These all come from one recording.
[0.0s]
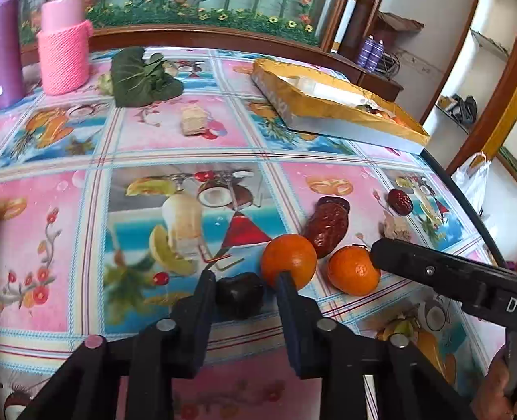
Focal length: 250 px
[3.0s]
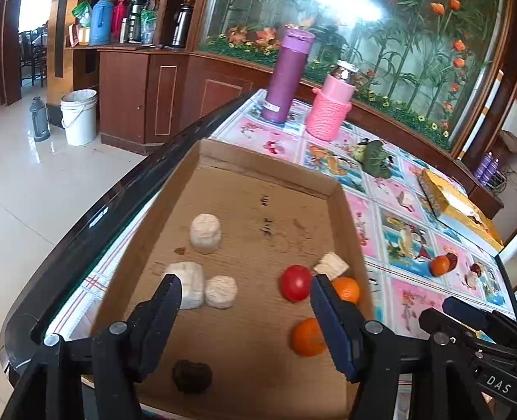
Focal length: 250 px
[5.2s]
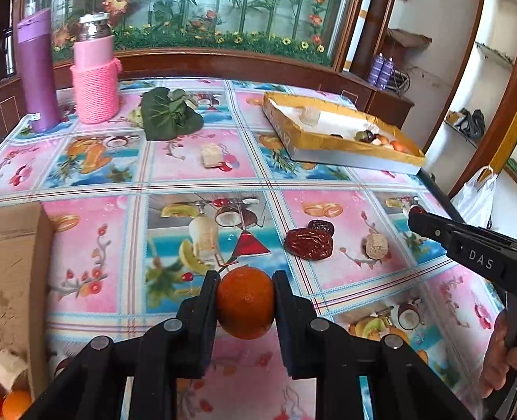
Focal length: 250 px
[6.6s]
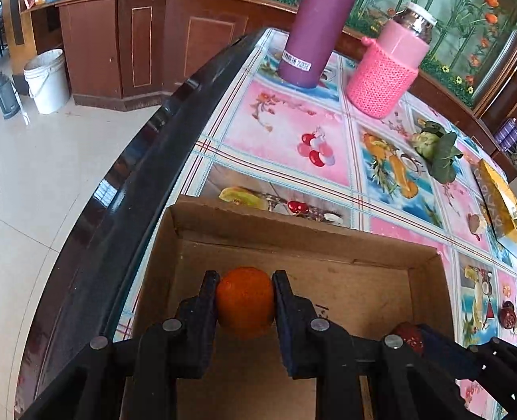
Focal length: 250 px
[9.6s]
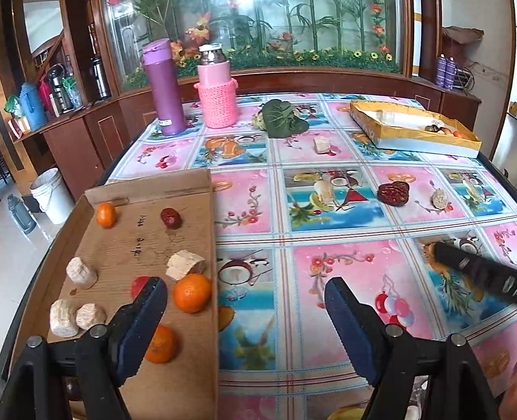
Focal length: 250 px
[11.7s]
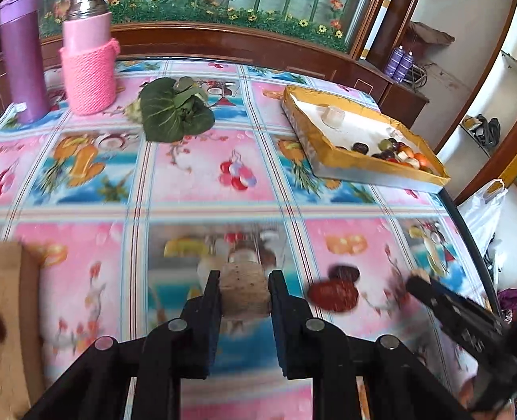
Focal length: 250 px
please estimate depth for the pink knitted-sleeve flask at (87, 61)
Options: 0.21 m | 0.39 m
0.21 m
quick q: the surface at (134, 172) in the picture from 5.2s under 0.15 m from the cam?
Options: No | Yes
No
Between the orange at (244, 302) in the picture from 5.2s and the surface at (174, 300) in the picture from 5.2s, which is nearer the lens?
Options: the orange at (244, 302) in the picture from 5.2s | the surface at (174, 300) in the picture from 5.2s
the orange at (244, 302) in the picture from 5.2s
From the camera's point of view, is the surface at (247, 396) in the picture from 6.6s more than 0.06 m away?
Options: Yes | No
Yes
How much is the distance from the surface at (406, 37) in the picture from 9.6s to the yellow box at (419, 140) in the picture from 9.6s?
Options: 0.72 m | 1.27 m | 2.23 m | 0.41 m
1.27 m
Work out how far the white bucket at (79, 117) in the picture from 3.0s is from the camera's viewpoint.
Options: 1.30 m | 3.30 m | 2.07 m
1.30 m
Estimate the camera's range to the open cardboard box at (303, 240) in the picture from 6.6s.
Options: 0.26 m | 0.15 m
0.15 m
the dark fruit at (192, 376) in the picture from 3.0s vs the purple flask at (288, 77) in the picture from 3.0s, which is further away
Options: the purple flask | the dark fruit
the purple flask
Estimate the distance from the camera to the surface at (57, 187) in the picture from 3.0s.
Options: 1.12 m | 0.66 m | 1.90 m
1.12 m
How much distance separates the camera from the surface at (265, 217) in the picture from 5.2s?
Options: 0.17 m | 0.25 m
0.25 m
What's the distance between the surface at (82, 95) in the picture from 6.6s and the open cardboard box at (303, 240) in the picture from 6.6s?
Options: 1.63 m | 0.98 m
1.63 m
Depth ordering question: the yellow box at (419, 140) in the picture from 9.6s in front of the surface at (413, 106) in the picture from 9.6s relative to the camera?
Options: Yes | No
Yes
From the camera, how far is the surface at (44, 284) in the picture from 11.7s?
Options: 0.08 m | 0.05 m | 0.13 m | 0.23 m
0.13 m
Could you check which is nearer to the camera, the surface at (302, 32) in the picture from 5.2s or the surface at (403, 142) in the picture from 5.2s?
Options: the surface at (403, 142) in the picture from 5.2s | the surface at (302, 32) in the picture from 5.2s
the surface at (403, 142) in the picture from 5.2s
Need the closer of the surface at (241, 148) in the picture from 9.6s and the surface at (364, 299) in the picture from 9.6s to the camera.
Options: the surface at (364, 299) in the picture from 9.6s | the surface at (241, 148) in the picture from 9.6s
the surface at (364, 299) in the picture from 9.6s
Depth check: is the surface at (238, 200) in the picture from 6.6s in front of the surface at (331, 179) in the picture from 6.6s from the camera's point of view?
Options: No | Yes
Yes
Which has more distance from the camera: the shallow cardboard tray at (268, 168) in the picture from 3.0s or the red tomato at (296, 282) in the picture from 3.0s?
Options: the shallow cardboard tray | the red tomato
the shallow cardboard tray
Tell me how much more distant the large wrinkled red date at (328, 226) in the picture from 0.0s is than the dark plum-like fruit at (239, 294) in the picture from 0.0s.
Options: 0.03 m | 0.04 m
0.04 m
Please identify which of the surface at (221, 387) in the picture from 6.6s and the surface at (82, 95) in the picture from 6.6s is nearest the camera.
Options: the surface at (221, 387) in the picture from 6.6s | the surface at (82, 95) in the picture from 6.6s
the surface at (221, 387) in the picture from 6.6s
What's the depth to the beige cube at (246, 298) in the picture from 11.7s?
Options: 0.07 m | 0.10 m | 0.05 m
0.10 m
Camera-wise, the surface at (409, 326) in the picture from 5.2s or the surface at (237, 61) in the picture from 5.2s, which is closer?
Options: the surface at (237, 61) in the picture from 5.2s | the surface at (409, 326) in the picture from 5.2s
the surface at (409, 326) in the picture from 5.2s
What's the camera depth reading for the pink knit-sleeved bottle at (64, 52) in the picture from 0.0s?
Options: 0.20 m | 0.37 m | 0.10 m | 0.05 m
0.20 m
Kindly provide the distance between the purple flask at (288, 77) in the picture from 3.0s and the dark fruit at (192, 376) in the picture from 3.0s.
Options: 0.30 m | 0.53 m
0.53 m
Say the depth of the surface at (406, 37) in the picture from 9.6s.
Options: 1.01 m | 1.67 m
1.01 m
